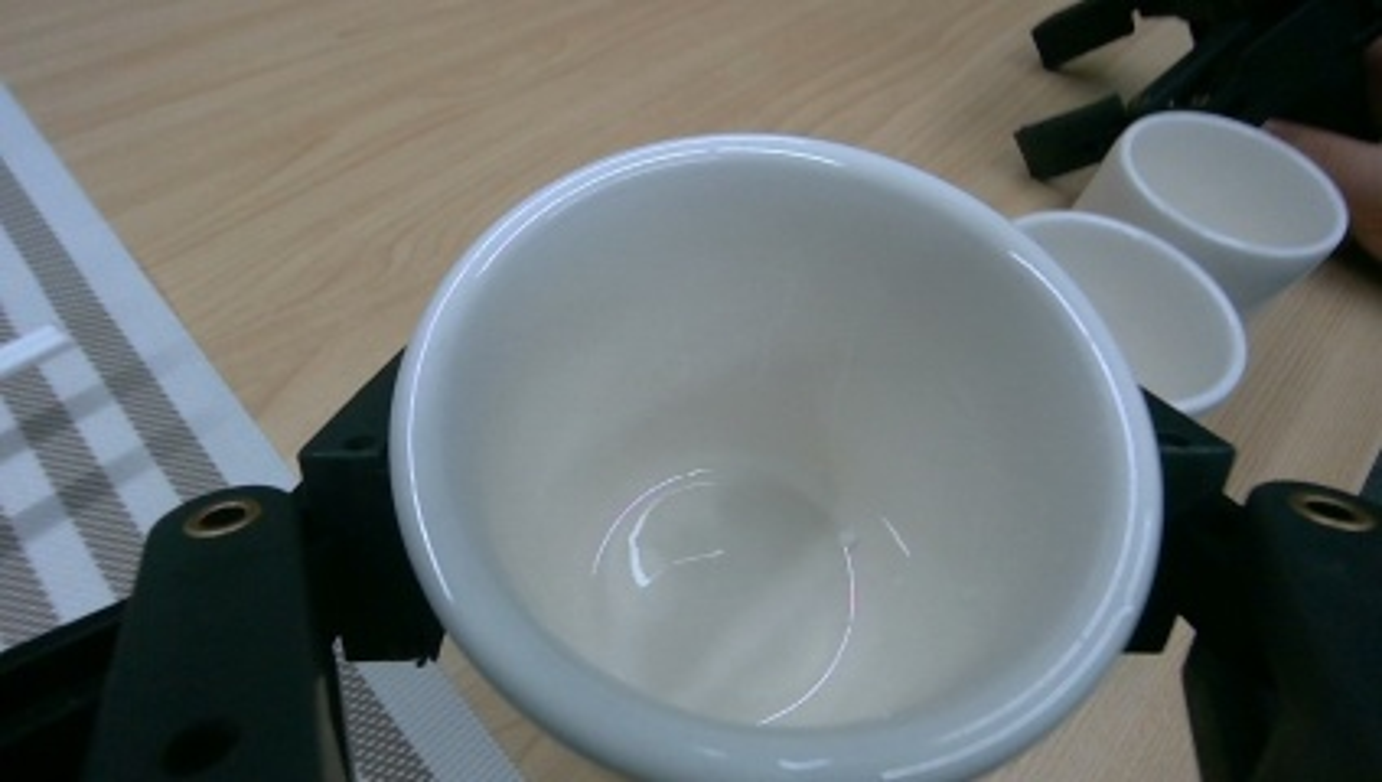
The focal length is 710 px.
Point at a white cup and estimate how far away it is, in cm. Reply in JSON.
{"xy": [777, 474], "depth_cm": 12.5}
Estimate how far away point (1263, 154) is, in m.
0.211
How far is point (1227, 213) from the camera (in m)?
0.216
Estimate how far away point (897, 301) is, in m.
0.095
